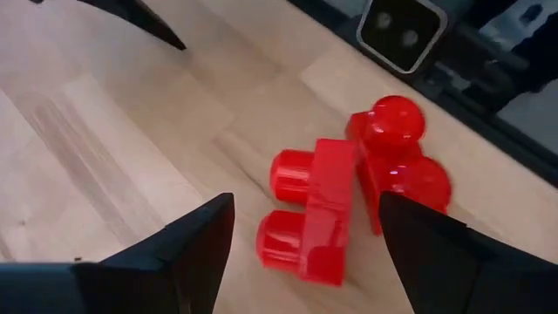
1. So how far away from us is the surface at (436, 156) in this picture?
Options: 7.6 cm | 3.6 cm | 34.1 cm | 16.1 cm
16.1 cm
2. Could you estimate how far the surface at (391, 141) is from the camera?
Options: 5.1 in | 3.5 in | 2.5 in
5.1 in
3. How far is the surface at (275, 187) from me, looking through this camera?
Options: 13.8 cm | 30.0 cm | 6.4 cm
13.8 cm
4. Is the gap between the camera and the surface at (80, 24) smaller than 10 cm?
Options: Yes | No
No
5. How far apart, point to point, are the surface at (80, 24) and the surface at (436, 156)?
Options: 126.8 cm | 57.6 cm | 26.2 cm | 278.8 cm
26.2 cm
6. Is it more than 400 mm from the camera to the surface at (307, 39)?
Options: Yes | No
No
